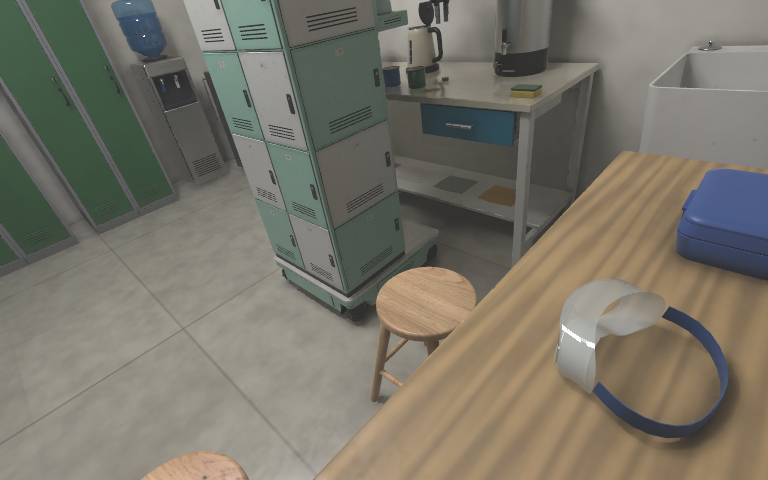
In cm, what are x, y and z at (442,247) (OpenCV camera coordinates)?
(31.6, 4.0, 207.3)

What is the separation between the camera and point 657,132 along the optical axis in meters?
1.167

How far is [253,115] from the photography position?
1371mm

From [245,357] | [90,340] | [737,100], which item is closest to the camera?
[737,100]

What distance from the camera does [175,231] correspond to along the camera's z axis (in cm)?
266.4

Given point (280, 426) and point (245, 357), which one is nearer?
point (280, 426)

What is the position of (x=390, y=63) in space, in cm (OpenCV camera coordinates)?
(4.1, -111.3, 242.5)

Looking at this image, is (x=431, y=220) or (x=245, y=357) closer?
(x=245, y=357)

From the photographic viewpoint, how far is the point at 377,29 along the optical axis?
1.357 m

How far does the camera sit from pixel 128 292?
2.127 m

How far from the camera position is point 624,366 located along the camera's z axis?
453 mm

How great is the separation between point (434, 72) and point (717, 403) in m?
1.929

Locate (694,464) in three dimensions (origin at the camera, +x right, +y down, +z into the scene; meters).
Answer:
(0.290, 0.210, 0.359)

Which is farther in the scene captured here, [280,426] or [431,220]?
[431,220]

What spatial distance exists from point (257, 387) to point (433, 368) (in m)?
1.202

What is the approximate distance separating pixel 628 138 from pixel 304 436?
1.852m

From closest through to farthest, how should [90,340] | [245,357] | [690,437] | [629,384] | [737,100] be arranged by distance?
[690,437]
[629,384]
[737,100]
[245,357]
[90,340]

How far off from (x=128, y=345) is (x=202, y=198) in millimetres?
1569

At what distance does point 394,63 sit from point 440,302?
6.033 feet

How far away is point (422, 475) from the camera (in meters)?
0.384

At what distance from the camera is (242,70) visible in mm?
1277

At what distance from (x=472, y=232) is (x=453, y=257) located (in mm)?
253

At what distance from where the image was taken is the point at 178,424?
4.559ft
